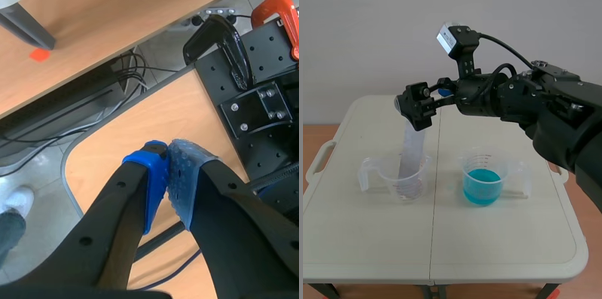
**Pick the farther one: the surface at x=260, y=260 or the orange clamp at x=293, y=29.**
Seen from the camera, of the surface at x=260, y=260 and the orange clamp at x=293, y=29 the further one is the orange clamp at x=293, y=29.

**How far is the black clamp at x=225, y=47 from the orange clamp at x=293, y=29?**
The segment joining the black clamp at x=225, y=47 and the orange clamp at x=293, y=29 has a length of 9.5 cm.

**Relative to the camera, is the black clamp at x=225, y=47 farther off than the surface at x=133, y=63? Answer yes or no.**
no

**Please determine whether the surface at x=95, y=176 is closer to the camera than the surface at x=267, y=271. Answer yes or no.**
no

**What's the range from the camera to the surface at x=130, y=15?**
The estimated depth of the surface at x=130, y=15 from the camera is 41.3 cm.

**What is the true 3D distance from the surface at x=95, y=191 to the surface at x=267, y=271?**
Measured point to point, the surface at x=95, y=191 and the surface at x=267, y=271 are 36.9 cm apart.

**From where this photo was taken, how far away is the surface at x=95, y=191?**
The estimated depth of the surface at x=95, y=191 from the camera is 42.3 cm.

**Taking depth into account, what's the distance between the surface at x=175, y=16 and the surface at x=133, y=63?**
The estimated distance from the surface at x=133, y=63 to the surface at x=175, y=16 is 62.7 cm.

